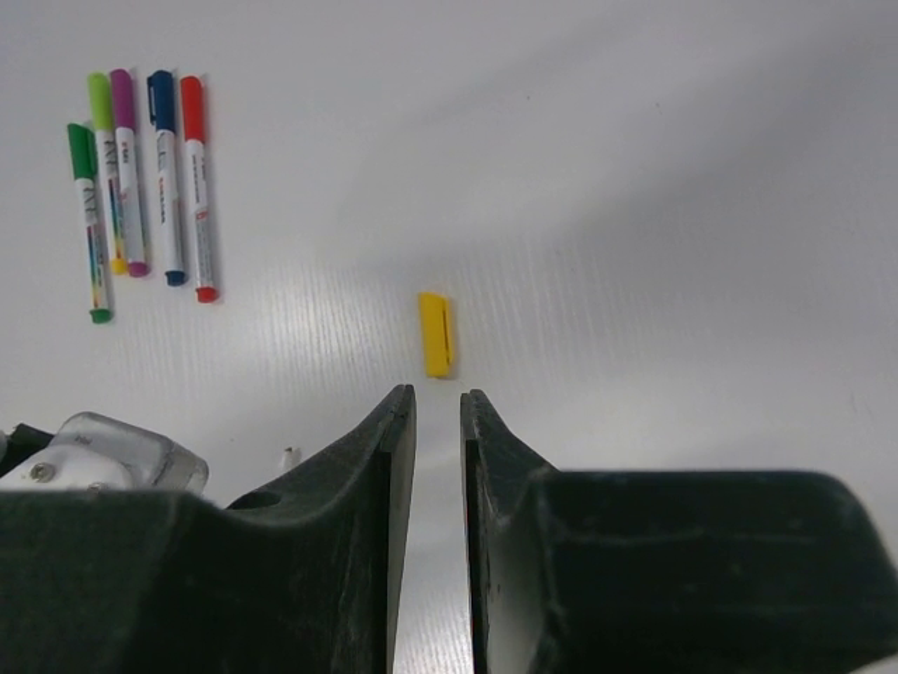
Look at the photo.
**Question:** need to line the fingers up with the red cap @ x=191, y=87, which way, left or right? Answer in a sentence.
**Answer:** I'm going with left.

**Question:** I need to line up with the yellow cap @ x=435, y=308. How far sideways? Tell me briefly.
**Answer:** 0.9 cm to the left, roughly.

